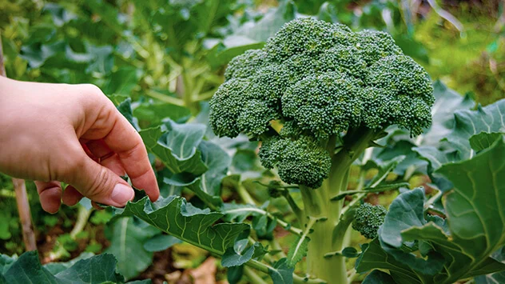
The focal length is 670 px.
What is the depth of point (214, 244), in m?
0.447
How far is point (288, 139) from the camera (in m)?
0.441
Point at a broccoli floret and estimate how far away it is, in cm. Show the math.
Position in the image: (320, 96)
Edge pixels: (209, 114), (428, 78)
Span in pixels = √((428 - 209)² + (114 - 78)²) = 222 px
Actual span ≈ 14.8 cm
Distance = focal length × actual span / span in pixels = 670 × 14.8 / 222 = 44.7 cm
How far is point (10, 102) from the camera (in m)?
0.351
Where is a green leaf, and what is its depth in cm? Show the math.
Position in the image: (187, 223)
Edge pixels: (128, 204), (235, 238)
Span in pixels = √((235 - 128)² + (238 - 204)²) = 112 px
Actual span ≈ 7.2 cm
Distance = focal length × actual span / span in pixels = 670 × 7.2 / 112 = 43.1 cm
